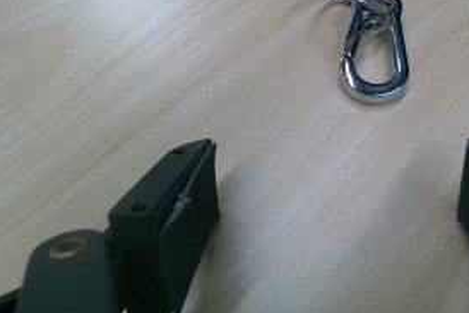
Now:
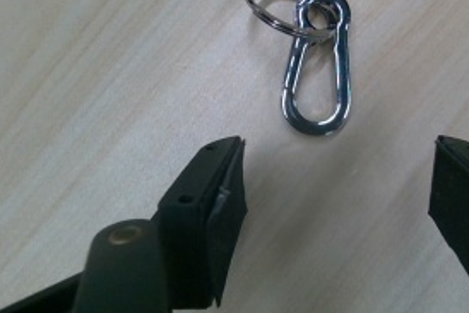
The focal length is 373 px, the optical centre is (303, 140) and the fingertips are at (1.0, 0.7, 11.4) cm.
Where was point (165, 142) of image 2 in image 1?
[213, 113]
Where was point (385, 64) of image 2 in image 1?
[438, 51]
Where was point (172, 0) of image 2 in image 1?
[246, 6]
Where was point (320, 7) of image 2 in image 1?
[376, 5]
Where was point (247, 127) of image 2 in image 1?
[306, 94]
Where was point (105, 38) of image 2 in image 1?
[184, 29]
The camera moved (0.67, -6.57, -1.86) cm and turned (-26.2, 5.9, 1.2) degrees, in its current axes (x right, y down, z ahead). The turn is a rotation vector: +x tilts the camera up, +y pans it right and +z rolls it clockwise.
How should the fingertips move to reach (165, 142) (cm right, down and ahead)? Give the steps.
Same point in image 1: (213, 113)
Lens distortion: small
Without the rotation = (213, 113) rotated by (26.2, -5.9, -1.2) degrees = (150, -80)
Disparity in y = -80 - 142 = -222 px
Pixels from centre = -80 - 140 = -220 px
Depth = (focal length * move down - pixels from centre * move ahead) / disparity = (373 * (-6.57) - (-220) * (-1.86)) / (-222) = (-2450.61 - 409.2) / (-222) = -2859.81 / (-222) = 12.9 cm
Right of the camera = (x - centre x) * depth / focal length = (165 - 303) * 12.9 / 373 = -4.8 cm
Down from the camera = (y - centre y) * depth / focal length = (142 - 140) * 12.9 / 373 = 0.1 cm
Offset = (right, down, depth) - fingertips = (-4.8, 0.1, 12.9) - (1.0, 0.7, 11.4) = (-5.8, -0.6, 1.5) cm
Between the fingers? no
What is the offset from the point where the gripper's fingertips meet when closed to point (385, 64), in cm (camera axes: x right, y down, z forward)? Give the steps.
Same point in image 1: (438, 51)
Lens distortion: small
Without the rotation = (438, 51) rotated by (26.2, -5.9, -1.2) degrees = (420, -164)
Disparity in y = -164 - 64 = -228 px
Pixels from centre = -164 - 140 = -304 px
Depth = (focal length * move down - pixels from centre * move ahead) / disparity = (373 * (-6.57) - (-304) * (-1.86)) / (-228) = (-2450.61 - 565.44) / (-228) = -3016.05 / (-228) = 13.2 cm
Right of the camera = (x - centre x) * depth / focal length = (385 - 303) * 13.2 / 373 = 2.9 cm
Down from the camera = (y - centre y) * depth / focal length = (64 - 140) * 13.2 / 373 = -2.7 cm
Offset = (right, down, depth) - fingertips = (2.9, -2.7, 13.2) - (1.0, 0.7, 11.4) = (1.9, -3.4, 1.8) cm
Between the fingers? no
